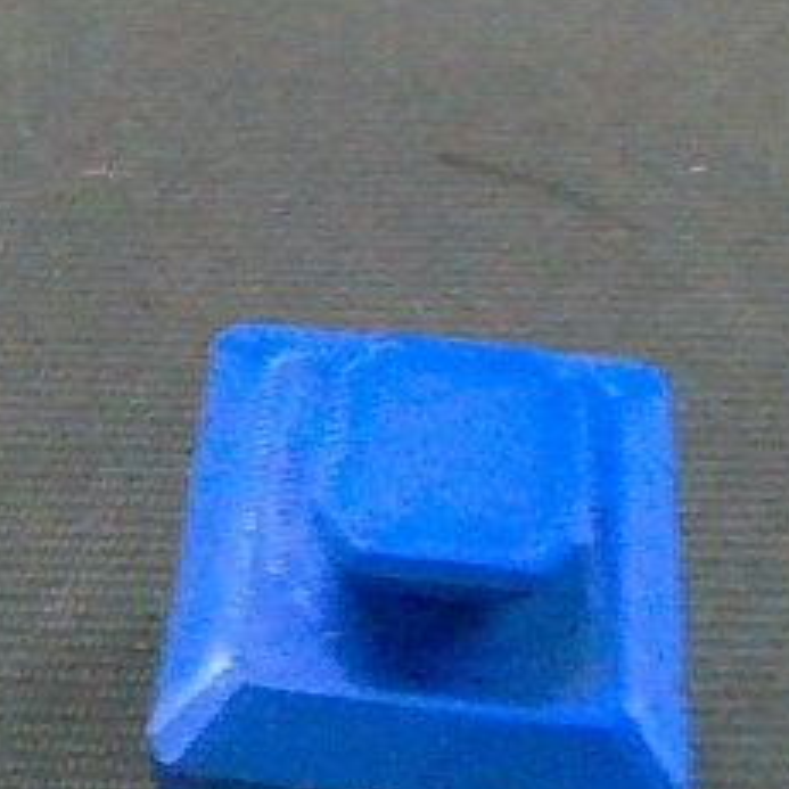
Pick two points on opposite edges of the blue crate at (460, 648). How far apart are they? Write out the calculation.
True size ~ 4.1 cm
Opposite edges: (173, 611), (681, 677)
Size in the image = sqrt((681 - 173)**2 + (677 - 611)**2) = 512 px
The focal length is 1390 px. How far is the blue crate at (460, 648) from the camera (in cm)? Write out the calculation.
Depth = focal length * true size / size in the image = 1390 * 4.1 / 512 = 11.1 cm
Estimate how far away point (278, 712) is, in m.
0.11
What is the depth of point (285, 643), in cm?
10.8
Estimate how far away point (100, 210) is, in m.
0.24
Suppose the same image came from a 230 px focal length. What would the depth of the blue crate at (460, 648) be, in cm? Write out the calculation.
Depth = focal length * true size / size in the image = 230 * 4.1 / 512 = 1.8 cm
